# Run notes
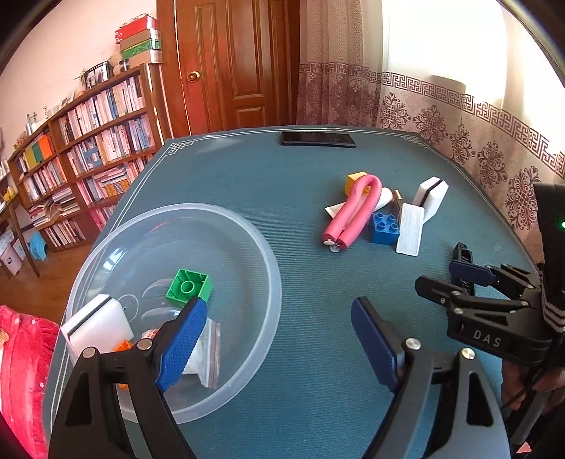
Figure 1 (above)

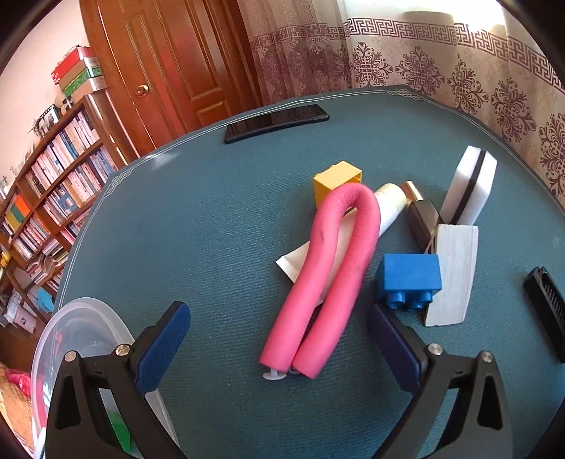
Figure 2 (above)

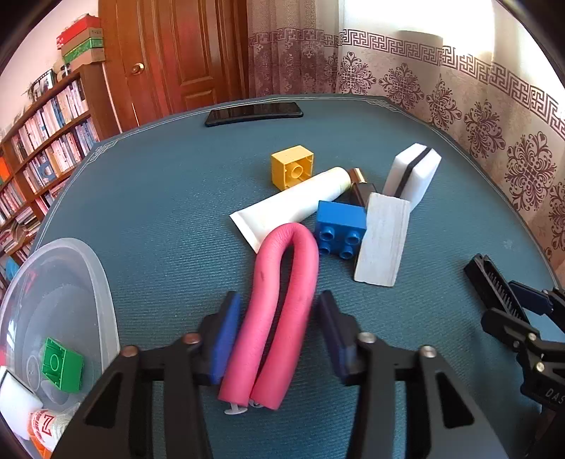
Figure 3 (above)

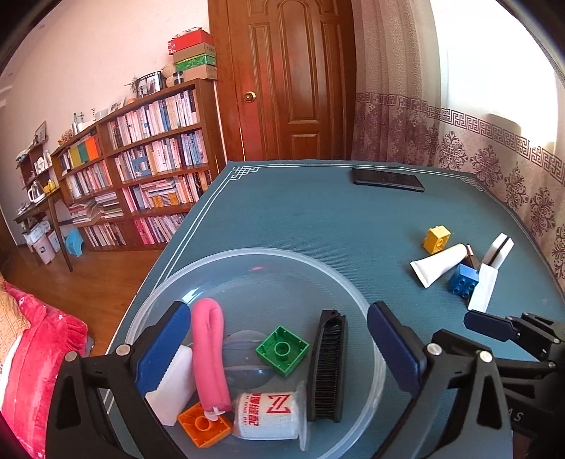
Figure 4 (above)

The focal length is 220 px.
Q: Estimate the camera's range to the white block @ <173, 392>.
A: approximately 11.7 centimeters
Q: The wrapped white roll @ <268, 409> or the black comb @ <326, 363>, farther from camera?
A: the black comb
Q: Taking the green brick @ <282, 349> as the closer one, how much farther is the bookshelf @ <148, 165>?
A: approximately 100.0 centimeters
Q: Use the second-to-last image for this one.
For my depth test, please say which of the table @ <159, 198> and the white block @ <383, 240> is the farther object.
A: the table
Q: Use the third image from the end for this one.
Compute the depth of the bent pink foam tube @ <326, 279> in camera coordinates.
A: approximately 11.0 centimeters
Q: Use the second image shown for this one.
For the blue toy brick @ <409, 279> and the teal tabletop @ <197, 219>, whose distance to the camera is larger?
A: the teal tabletop
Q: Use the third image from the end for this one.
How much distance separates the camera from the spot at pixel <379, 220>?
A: approximately 11.1 centimeters
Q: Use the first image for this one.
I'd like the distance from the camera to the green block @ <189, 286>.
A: approximately 17.6 centimeters
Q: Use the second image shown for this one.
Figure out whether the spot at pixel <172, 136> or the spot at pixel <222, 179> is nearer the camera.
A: the spot at pixel <222, 179>
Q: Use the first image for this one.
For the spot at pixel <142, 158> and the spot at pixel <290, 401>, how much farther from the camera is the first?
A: approximately 93.3 centimeters
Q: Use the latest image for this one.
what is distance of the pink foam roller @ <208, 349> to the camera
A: approximately 15.2 centimeters
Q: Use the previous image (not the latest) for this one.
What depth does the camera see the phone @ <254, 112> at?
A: approximately 31.7 centimeters
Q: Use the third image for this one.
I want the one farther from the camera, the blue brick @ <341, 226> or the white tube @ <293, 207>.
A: the white tube
